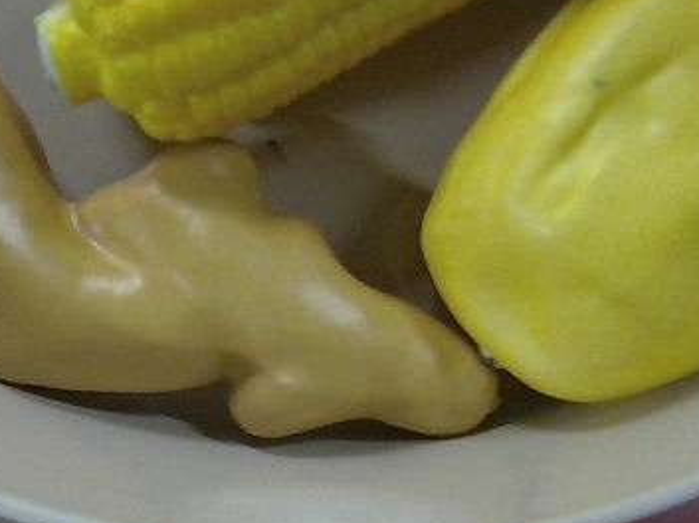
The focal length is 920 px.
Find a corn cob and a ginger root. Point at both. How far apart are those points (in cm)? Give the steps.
Corn cob: pixel (214, 0), depth: about 14.0 cm
Ginger root: pixel (163, 284), depth: about 15.4 cm
Offset across the image: about 4.3 cm
Depth offset = 15.4 - 14.0 = 1.4 cm
Distance = sqrt(offset across the image^2 + depth offset^2) = sqrt(4.3^2 + 1.4^2) = 4.5 cm
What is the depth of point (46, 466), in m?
0.146
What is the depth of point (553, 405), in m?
0.160
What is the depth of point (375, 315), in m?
0.154
